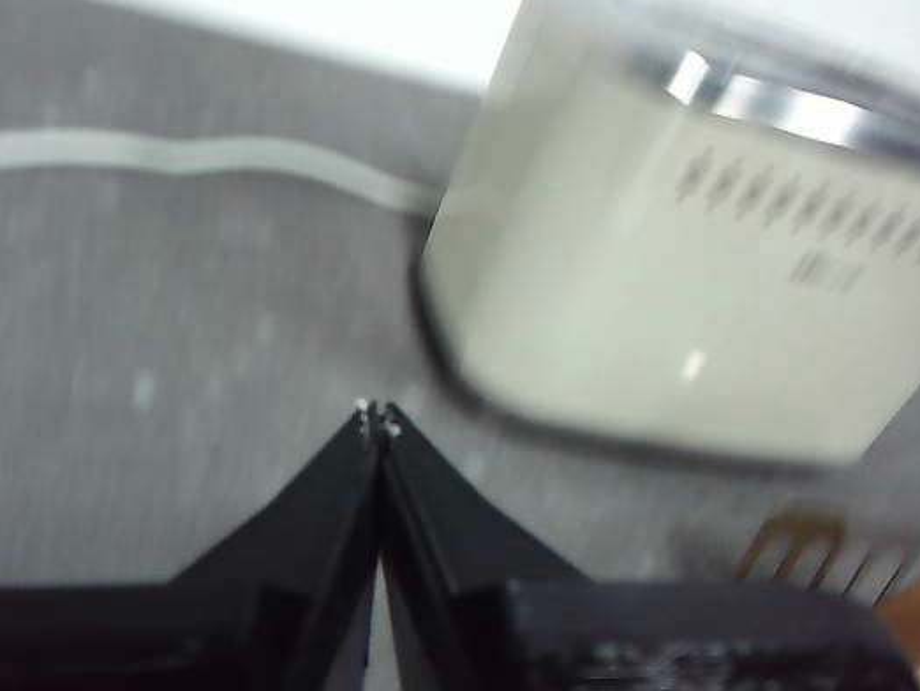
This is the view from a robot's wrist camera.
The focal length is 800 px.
Looking at this frame, how far are the fingertips from the toaster @ (675, 254), in inches? A rough figure will do.
9 inches
